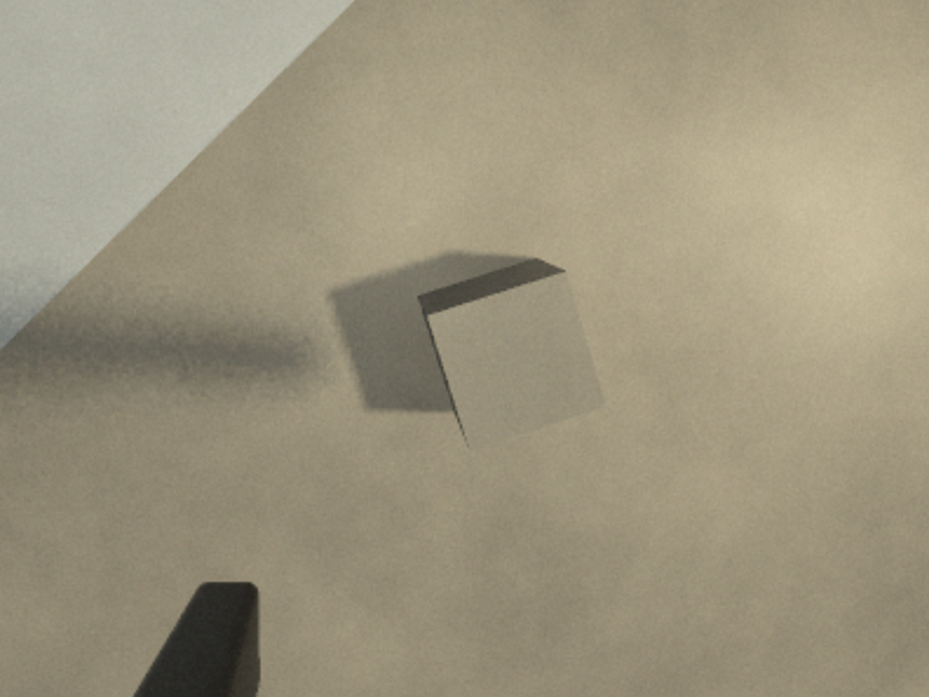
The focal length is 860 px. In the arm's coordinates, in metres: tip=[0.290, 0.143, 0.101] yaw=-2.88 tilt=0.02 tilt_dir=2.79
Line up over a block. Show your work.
Block: at (512, 350)
Going straight down, the gripper lands at: (506, 402)
Gap right in the picture ≈ 0.001 m
Gap up in the picture ≈ 0.012 m
Picture right, in the arm's axes = (cos(yaw), sin(yaw)) = (cos(-2.88), sin(-2.88)) = (-0.966, -0.259)
Picture up, in the arm's axes = (-sin(yaw), cos(yaw)) = (0.259, -0.966)
Move = gap right * picture right + gap up * picture up = 0.001 * (-0.966, -0.259) + 0.012 * (0.259, -0.966) = (0.002, -0.012) m
Target = tip + move = (0.290, 0.143) + (0.002, -0.012) = (0.292, 0.131) m
Length of the move = sqrt(0.002^2 + (-0.012)^2) = 0.012 m
Lined up already (within 0.02 m)? 0.012 < 0.02, so yes
